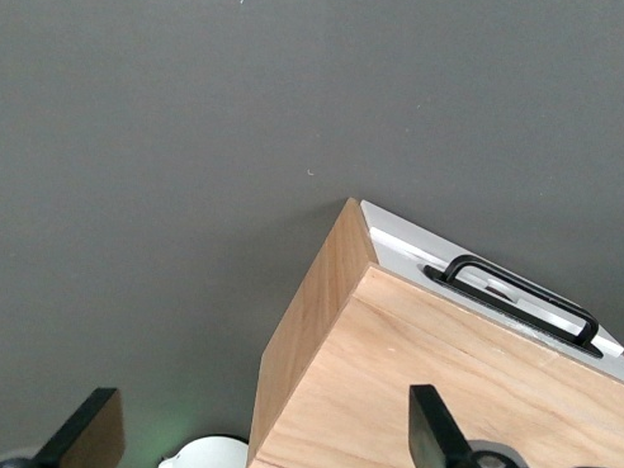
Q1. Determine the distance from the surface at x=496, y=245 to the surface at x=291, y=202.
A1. 26.5 cm

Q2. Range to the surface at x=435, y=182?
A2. 59.8 cm

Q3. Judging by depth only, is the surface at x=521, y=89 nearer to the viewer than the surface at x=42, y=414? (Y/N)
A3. Y

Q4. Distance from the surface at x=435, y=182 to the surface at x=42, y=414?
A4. 64.9 cm

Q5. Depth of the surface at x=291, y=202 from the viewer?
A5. 60.5 cm

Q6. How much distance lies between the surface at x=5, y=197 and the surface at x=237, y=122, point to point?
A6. 30.8 cm

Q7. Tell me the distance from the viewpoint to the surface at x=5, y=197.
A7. 59.7 cm

